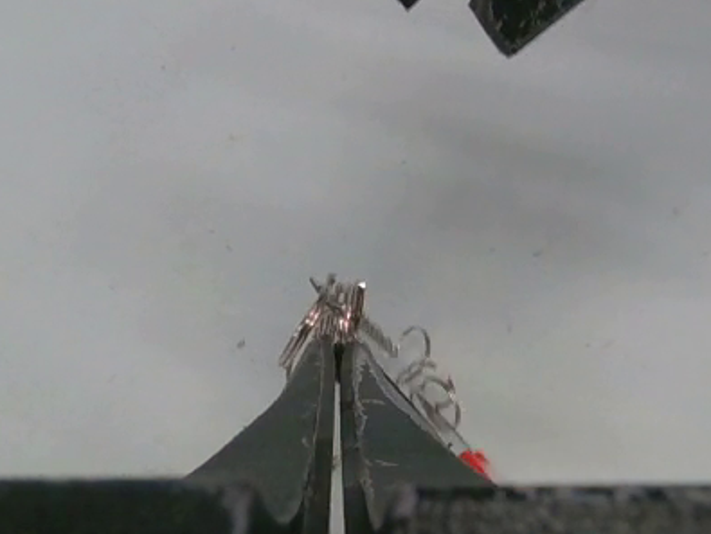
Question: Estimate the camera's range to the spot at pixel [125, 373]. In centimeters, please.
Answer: 34 cm.

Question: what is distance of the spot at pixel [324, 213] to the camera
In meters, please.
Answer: That's 0.36 m.

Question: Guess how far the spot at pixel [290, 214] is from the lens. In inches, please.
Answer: It's 15 in away.

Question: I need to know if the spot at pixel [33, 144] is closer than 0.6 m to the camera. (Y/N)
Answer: Y.

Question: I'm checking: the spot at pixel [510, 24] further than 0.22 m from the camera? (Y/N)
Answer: N.

